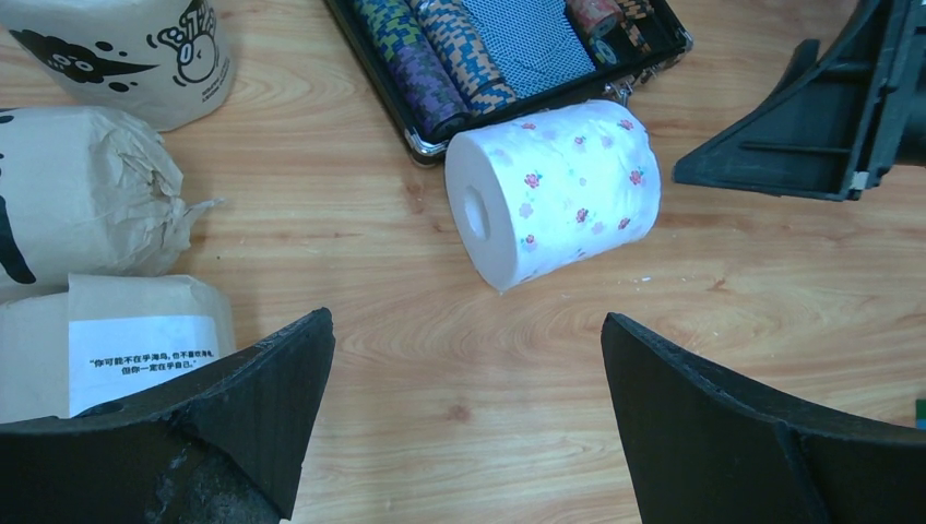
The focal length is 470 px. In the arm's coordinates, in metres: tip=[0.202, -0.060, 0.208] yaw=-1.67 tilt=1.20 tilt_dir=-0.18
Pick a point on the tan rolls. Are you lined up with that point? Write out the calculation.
Tan rolls: pixel (87, 207)
Spot straight below the gripper: (403, 370)
Offset right in the picture ≈ -0.167 m
Offset up in the picture ≈ 0.065 m
Picture right, in the arm's axes = (cos(yaw), sin(yaw)) = (cos(-1.67), sin(-1.67)) = (-0.099, -0.995)
Picture up, in the arm's axes = (-sin(yaw), cos(yaw)) = (0.995, -0.099)
Move = offset right * picture right + offset up * picture up = -0.167 * (-0.099, -0.995) + 0.065 * (0.995, -0.099) = (0.081, 0.160) m
New position = tip + move = (0.202, -0.060) + (0.081, 0.160) = (0.283, 0.100) m
Distance to move = sqrt(0.081^2 + 0.160^2) = 0.179 m
Lined up (within 0.02 m)? 0.179 >= 0.02, so no
